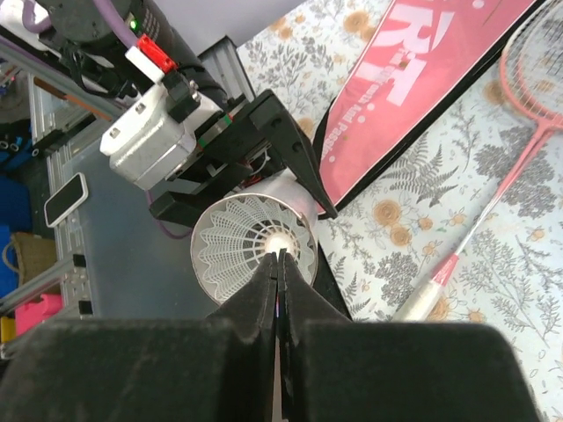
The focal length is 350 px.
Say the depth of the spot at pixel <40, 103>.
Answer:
Roughly 948 mm.
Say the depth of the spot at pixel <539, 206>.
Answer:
Roughly 446 mm.
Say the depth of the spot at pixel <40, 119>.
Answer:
Roughly 927 mm.
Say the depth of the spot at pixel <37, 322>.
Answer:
Roughly 773 mm.
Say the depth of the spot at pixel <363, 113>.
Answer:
Roughly 559 mm.
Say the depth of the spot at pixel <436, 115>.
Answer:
Roughly 522 mm.
